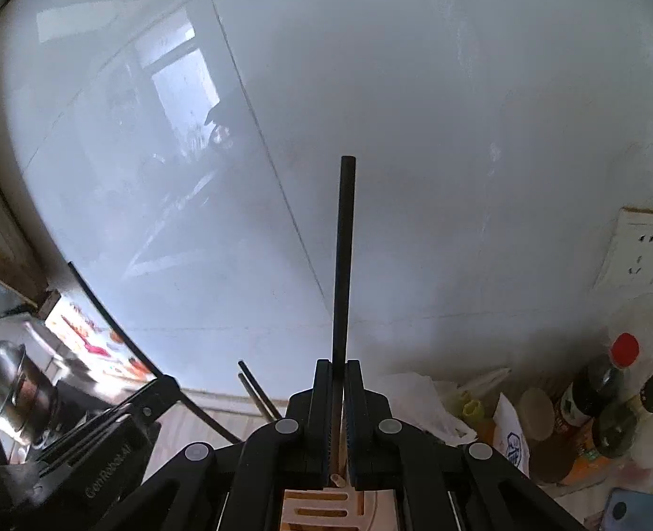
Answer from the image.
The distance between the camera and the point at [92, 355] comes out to 0.510 m.
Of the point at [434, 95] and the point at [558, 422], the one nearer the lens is the point at [434, 95].
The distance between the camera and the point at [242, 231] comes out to 0.206 m.
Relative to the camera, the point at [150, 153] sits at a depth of 0.171 m.
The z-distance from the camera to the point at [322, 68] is 0.126 m.
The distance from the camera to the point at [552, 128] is 0.114 m.
